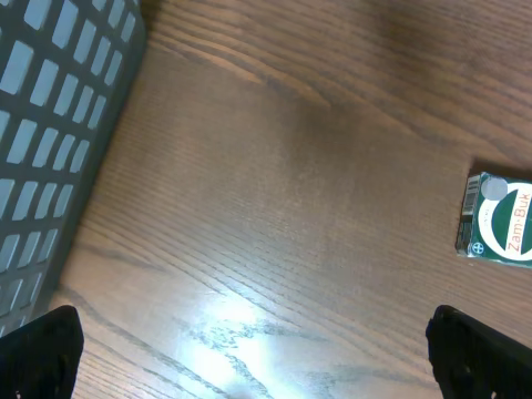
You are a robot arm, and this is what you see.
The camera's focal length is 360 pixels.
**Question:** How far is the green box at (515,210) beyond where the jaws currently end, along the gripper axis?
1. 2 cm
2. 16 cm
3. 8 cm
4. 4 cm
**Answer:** 2

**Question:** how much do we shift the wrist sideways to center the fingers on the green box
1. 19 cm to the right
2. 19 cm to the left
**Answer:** 1

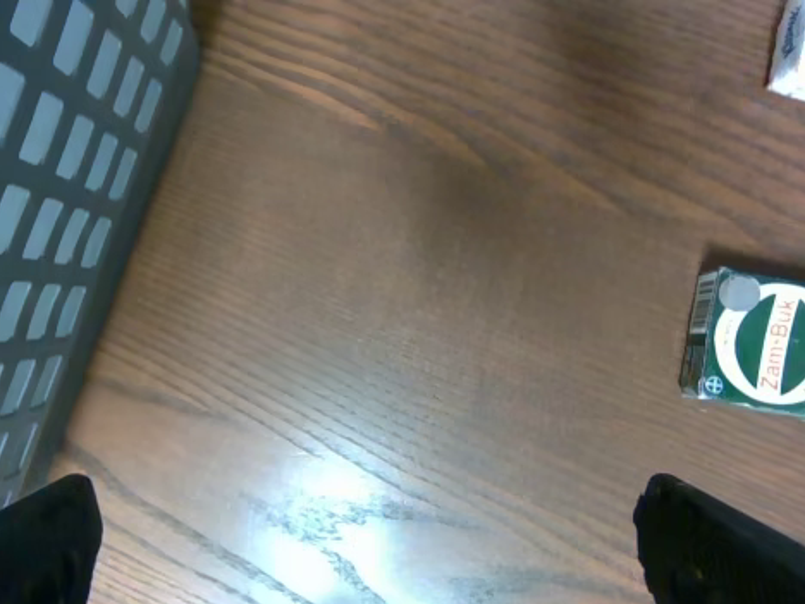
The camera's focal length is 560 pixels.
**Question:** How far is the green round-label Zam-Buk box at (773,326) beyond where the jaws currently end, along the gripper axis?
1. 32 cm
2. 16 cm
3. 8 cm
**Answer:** 2

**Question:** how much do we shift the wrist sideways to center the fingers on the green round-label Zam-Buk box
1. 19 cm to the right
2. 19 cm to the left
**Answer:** 1

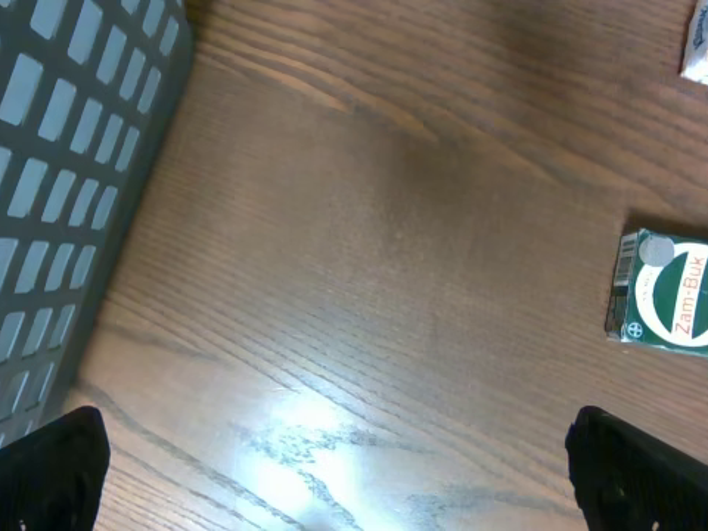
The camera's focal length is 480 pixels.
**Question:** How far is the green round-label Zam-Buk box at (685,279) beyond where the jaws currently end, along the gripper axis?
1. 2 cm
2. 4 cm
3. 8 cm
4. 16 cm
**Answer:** 4

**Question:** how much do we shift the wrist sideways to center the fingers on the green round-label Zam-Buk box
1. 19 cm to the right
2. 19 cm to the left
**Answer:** 1

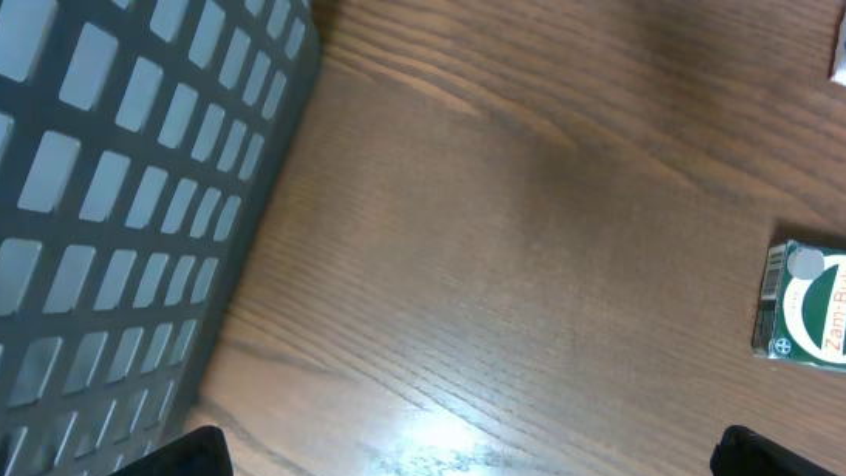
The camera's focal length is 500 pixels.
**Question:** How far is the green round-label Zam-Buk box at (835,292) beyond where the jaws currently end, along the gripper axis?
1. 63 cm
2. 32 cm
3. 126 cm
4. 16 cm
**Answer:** 4

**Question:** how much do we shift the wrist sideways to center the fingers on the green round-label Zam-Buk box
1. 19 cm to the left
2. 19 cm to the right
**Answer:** 2

